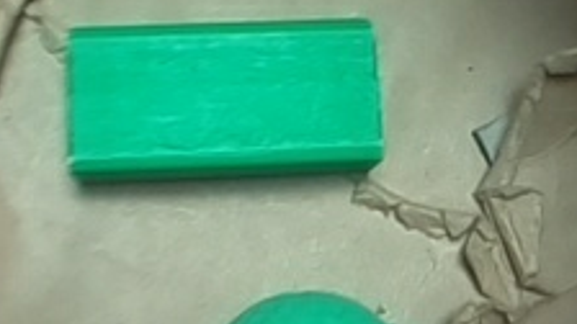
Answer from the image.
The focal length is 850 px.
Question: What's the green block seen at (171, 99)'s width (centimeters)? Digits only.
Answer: 3

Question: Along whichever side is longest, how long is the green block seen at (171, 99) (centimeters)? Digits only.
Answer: 6

